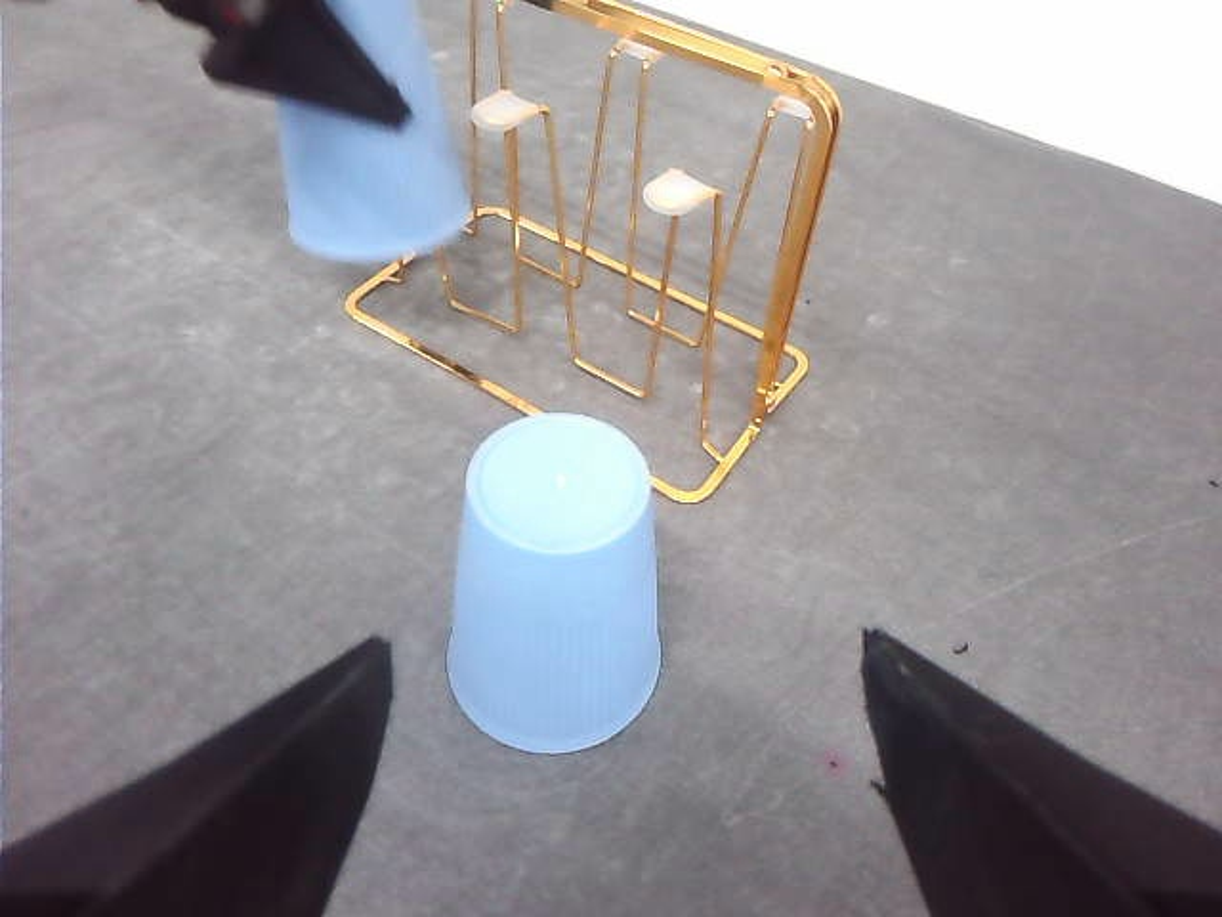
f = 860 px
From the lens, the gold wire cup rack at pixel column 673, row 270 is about five hundred sixteen millimetres away.
